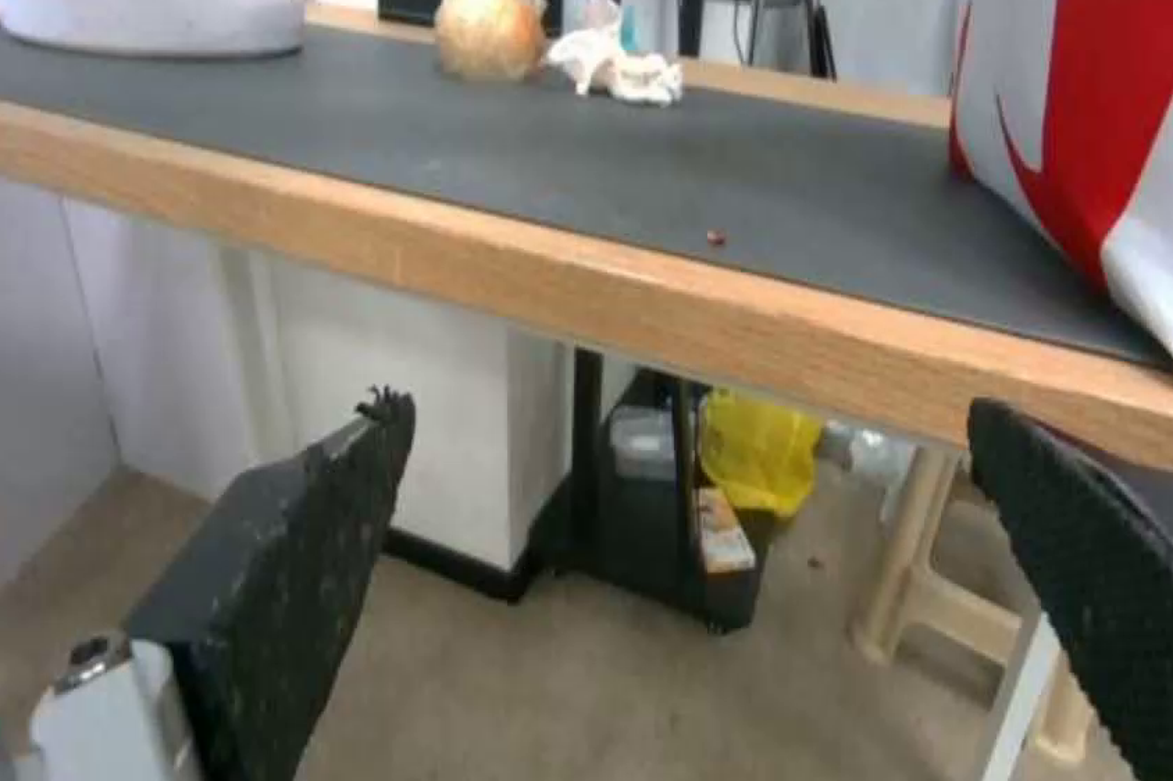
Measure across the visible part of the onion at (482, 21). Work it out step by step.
Real size ≈ 8.4 cm
Edge pixels: (435, 21), (541, 21)
Size in the image = 541 − 435 = 106 px
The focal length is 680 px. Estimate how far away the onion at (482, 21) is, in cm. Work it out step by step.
Distance from the camera = focal length × real size ÷ size in the image = 680 × 8.4 ÷ 106 = 53.9 cm
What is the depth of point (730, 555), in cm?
127.0
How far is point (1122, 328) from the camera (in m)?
0.24
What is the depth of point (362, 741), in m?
0.99
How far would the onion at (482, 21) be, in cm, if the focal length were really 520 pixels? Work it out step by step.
Distance from the camera = focal length × real size ÷ size in the image = 520 × 8.4 ÷ 106 = 41.2 cm
